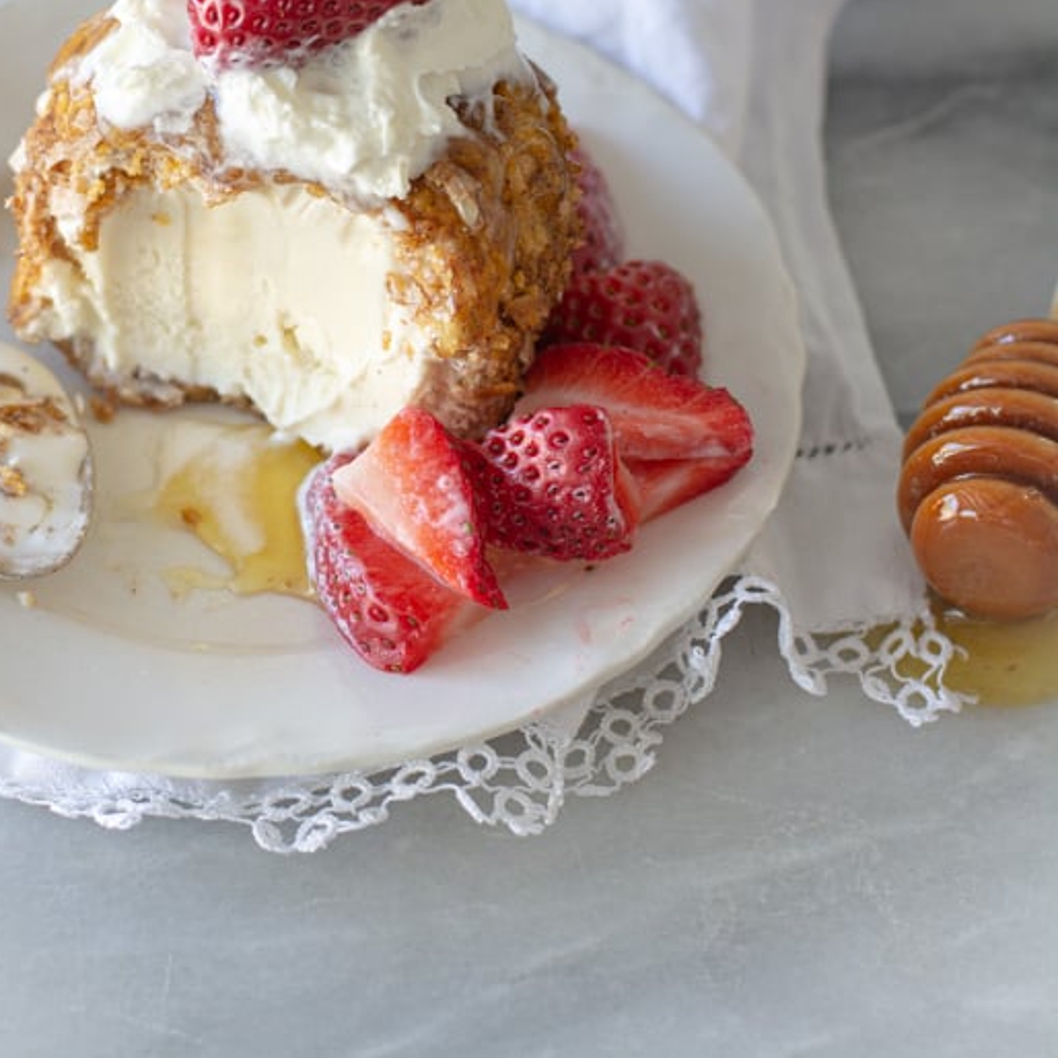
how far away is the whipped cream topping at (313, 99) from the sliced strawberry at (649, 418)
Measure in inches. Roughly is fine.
distance from the sliced strawberry at (649, 418) to the whipped cream topping at (313, 99) is roughly 3 inches

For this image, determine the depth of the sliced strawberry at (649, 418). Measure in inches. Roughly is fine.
The range from the camera to the sliced strawberry at (649, 418) is 19 inches.

